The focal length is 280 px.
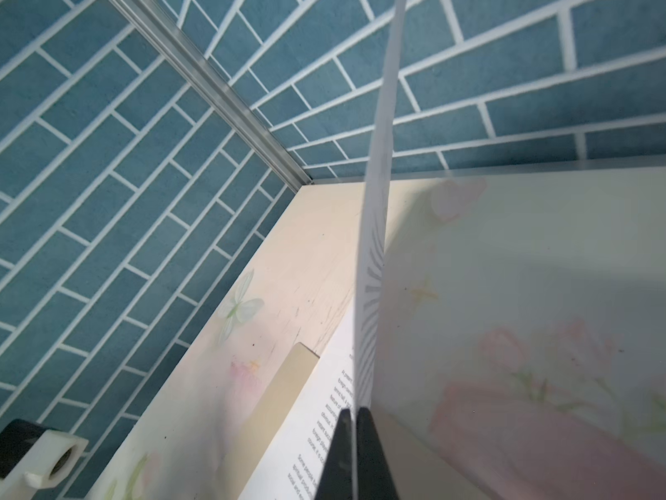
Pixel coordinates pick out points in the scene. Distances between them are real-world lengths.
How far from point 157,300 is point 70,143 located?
22.4 cm

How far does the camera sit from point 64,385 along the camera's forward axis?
41.4cm

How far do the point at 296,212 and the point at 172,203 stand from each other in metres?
0.194

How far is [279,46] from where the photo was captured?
1.054 feet

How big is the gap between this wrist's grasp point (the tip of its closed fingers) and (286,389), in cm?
18.5

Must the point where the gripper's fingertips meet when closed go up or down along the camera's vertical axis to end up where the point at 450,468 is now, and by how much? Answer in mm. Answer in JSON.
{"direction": "down", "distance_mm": 57}

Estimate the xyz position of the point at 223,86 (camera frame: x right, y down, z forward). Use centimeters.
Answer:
(-16.8, -23.7, 45.6)

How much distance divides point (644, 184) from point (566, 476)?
0.165 metres

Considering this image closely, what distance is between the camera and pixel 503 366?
0.155m

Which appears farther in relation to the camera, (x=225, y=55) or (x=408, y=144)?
(x=225, y=55)

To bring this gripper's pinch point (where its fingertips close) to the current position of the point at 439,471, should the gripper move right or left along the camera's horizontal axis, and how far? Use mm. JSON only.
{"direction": "right", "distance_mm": 54}

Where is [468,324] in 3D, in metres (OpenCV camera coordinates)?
(0.093, 0.048, 0.183)

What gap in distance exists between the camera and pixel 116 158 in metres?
0.414

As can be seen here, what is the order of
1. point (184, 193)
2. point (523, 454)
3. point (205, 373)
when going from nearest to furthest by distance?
point (523, 454) → point (205, 373) → point (184, 193)

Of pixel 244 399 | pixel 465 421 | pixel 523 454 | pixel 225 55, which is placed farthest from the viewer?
pixel 225 55

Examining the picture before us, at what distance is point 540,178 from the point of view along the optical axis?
8.22 inches

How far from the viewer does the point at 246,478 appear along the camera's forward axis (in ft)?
0.759

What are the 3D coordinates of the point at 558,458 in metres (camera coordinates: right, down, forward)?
(0.105, 0.090, 0.120)

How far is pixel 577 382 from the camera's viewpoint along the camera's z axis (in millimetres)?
131

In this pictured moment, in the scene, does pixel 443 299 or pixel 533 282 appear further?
pixel 443 299

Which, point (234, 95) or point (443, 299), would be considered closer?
point (443, 299)

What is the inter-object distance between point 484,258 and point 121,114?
487 millimetres

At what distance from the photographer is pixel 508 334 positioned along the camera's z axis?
0.164 meters

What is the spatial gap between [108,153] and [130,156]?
24 millimetres

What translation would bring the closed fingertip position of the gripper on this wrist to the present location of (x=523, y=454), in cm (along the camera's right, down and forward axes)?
(8.9, 4.1, 3.6)

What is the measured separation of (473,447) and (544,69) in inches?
8.99

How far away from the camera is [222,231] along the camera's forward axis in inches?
19.92
